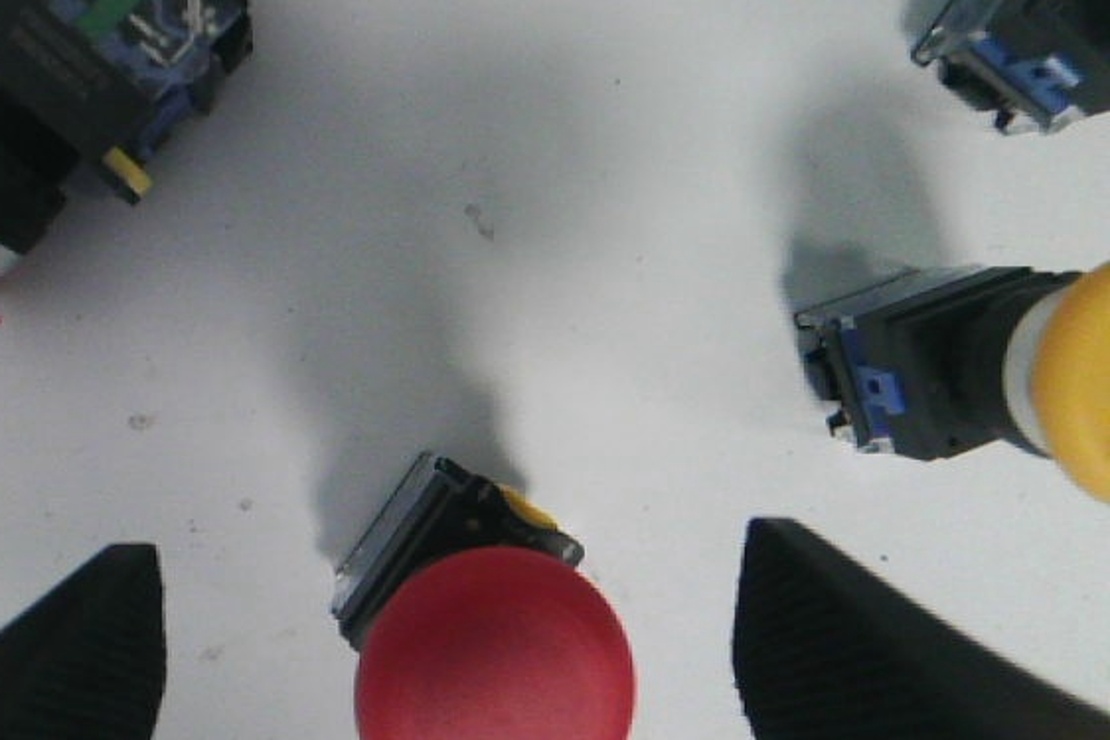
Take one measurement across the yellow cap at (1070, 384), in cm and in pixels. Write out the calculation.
True size ≈ 2.8 cm
Edge pixels: (1070, 287), (1070, 476)
Apparent size = 476 - 287 = 189 px
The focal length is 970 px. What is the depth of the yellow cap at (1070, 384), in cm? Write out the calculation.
Distance from the camera = focal length * true size / apparent size = 970 * 2.8 / 189 = 14.4 cm
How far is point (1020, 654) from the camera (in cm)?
23.3
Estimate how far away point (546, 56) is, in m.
0.210
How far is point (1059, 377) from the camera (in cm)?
14.3
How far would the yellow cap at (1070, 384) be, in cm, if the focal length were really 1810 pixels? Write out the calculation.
Distance from the camera = focal length * true size / apparent size = 1810 * 2.8 / 189 = 26.8 cm
